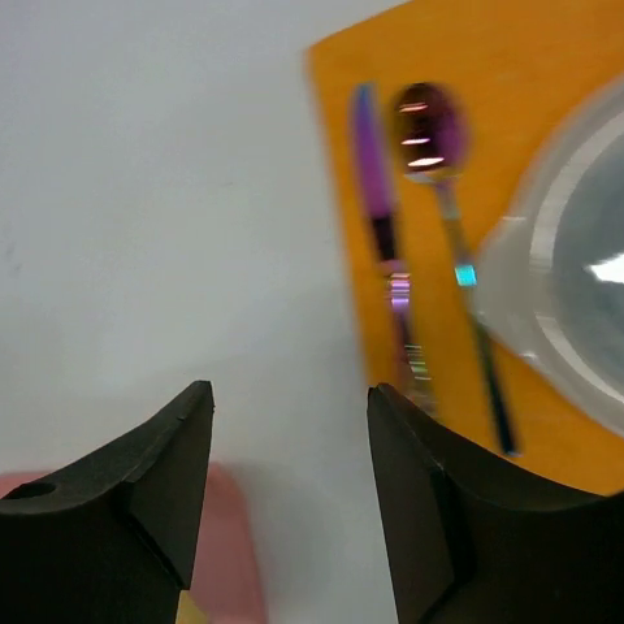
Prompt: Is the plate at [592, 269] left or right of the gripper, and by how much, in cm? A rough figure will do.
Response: Right 15 cm.

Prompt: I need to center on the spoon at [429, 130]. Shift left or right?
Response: Right.

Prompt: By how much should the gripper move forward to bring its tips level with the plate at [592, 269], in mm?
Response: 101 mm.

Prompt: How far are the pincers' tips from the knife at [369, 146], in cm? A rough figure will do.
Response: 20 cm.

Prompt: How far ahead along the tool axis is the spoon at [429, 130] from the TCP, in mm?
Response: 179 mm.

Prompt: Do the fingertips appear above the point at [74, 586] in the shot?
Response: Yes.

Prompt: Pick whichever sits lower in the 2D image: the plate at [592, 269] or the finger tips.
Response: The finger tips.

